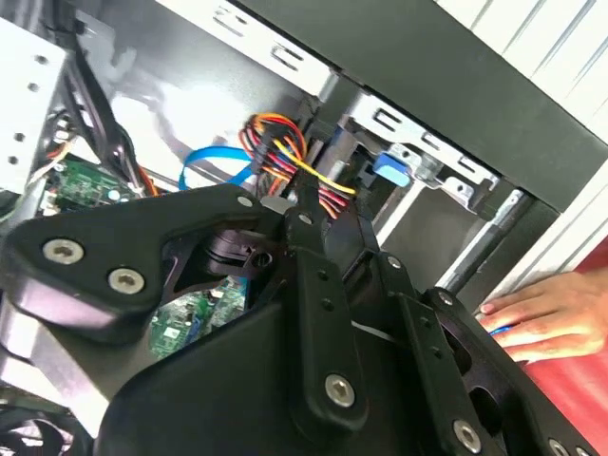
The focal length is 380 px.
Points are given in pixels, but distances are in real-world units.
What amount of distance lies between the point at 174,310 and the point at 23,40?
282 mm

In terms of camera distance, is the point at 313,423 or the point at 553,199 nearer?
the point at 313,423

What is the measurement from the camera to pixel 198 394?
0.200 ft

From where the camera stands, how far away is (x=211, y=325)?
0.356m

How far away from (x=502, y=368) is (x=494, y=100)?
0.349 feet

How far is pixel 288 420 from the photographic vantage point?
6.3cm

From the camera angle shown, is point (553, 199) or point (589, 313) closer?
point (553, 199)

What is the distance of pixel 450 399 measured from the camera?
7.4 centimetres

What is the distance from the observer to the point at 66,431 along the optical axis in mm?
338

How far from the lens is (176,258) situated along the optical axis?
92 millimetres

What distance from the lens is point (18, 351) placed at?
0.071 meters

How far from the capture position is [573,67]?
33.2 centimetres

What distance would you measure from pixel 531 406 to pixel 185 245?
9.1 centimetres

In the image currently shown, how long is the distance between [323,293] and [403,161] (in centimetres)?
10.7

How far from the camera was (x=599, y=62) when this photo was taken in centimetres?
33.3

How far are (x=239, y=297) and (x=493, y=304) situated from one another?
0.302m

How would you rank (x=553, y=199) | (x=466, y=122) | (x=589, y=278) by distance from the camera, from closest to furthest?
(x=466, y=122) → (x=553, y=199) → (x=589, y=278)

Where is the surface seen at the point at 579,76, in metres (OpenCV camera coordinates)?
(0.251, -0.135, 0.337)

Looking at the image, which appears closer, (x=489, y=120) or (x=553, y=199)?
(x=489, y=120)

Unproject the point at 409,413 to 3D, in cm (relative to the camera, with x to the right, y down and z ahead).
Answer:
(2.2, 3.8, 7.5)

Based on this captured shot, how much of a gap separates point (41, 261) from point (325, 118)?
0.364 feet

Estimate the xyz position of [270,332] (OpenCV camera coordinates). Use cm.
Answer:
(-0.7, 2.3, 8.0)

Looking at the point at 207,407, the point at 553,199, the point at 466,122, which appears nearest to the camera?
the point at 207,407
